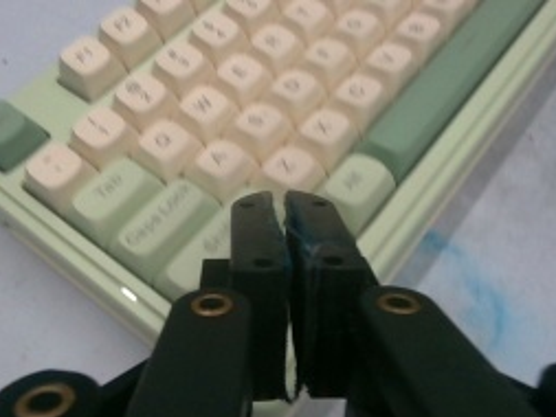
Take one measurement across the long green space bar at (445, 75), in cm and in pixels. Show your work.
Physical size ≈ 1.8 cm
Edge pixels: (428, 62), (470, 95)
Apparent size = √((470 - 428)² + (95 - 62)²) = 53 px
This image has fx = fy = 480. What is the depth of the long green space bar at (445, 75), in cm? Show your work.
Depth = focal length · physical size / apparent size = 480 · 1.8 / 53 = 16.3 cm
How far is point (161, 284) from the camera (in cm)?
13.0
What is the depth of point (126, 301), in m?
0.133
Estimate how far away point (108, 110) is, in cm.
15.3
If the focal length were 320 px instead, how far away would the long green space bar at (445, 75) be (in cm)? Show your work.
Depth = focal length · physical size / apparent size = 320 · 1.8 / 53 = 10.9 cm
